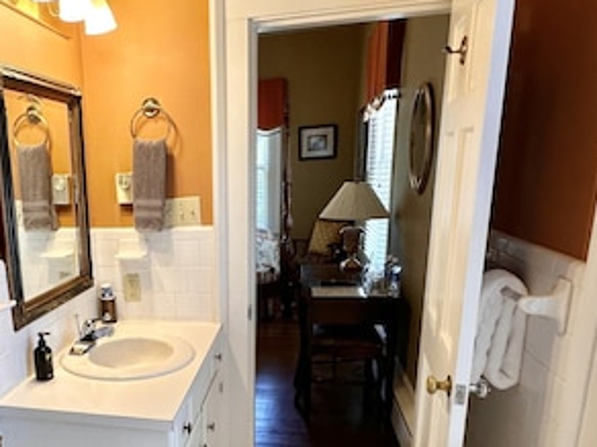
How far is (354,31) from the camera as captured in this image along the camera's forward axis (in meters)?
5.31

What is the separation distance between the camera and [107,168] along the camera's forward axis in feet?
6.46

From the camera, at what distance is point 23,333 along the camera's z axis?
1.39 m

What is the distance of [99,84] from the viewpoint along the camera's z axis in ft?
6.42

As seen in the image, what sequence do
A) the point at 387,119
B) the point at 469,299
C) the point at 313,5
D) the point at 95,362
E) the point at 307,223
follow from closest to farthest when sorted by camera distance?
the point at 469,299 < the point at 95,362 < the point at 313,5 < the point at 387,119 < the point at 307,223

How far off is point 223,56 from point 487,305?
120cm

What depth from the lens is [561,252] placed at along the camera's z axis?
4.91 feet

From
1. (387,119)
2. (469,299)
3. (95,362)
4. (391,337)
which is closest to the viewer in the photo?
(469,299)

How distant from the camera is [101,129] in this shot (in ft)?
6.48

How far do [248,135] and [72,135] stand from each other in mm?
650

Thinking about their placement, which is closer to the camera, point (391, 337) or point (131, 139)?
point (131, 139)

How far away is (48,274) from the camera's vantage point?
1.58 metres

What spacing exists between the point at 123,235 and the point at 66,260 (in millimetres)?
299

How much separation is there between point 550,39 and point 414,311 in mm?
1723

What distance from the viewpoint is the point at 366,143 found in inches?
195

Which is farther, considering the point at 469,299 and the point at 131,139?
the point at 131,139

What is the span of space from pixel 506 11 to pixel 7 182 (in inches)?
49.1

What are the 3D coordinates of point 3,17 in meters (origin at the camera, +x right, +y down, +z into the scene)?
(-0.84, -0.59, 1.41)

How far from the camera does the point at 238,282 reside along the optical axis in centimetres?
205

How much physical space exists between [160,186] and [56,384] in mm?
842

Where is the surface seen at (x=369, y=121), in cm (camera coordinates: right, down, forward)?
(49, -80, 481)

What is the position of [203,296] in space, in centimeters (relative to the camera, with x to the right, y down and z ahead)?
(-39, 30, 204)

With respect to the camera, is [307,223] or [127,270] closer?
[127,270]
